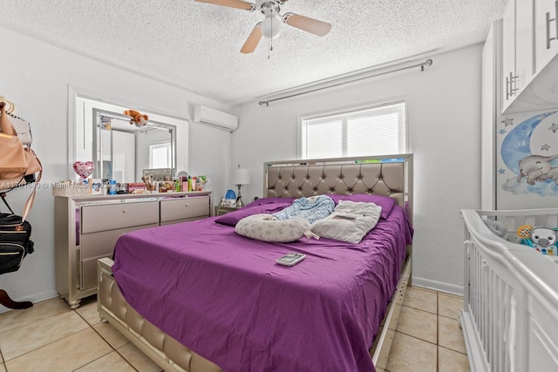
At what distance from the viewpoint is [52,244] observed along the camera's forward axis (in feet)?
7.67

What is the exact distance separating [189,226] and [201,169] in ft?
6.16

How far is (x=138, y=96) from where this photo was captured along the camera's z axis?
2.94 meters

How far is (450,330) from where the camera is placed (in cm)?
179

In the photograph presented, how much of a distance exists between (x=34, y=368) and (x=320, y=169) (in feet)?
9.04

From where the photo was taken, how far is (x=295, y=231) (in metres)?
1.46

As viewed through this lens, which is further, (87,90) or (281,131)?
(281,131)

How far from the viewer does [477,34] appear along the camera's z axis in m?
2.13

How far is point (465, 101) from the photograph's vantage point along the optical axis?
2338 millimetres

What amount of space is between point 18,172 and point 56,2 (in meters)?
1.27

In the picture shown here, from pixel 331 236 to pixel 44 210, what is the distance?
2.61 meters

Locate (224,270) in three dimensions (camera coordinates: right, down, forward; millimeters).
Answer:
(-238, 369, 1074)

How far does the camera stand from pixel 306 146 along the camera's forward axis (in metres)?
3.38

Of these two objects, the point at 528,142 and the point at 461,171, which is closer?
the point at 528,142

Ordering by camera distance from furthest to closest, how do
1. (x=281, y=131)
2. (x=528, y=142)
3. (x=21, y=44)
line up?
(x=281, y=131) → (x=21, y=44) → (x=528, y=142)

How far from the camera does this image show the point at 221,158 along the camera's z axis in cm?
396

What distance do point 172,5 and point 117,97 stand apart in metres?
1.43

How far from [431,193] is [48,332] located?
3438mm

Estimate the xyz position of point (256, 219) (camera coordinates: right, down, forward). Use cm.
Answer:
(-15, 22, 166)

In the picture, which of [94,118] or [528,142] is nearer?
[528,142]

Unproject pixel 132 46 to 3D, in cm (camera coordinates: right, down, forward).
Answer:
(-138, -132, 232)

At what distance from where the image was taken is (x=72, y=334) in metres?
1.76

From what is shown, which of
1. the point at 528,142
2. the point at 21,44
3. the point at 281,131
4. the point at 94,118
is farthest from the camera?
the point at 281,131
